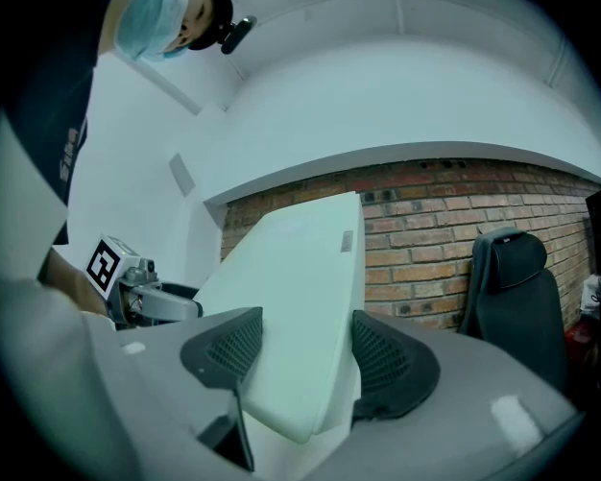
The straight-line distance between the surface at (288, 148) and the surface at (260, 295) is 0.571 meters.
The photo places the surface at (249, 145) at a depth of 0.631 meters.
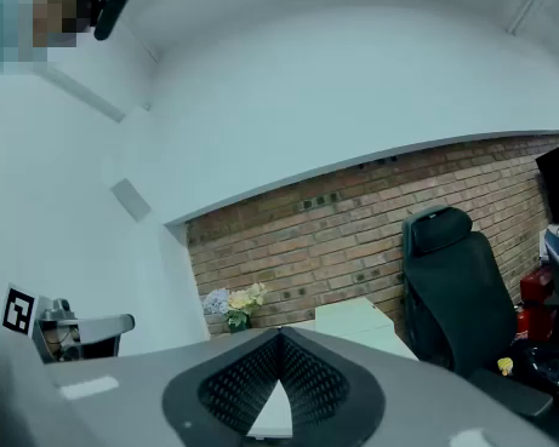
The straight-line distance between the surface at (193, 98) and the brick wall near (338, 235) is 1.205 meters.
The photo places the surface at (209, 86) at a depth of 0.987 meters.
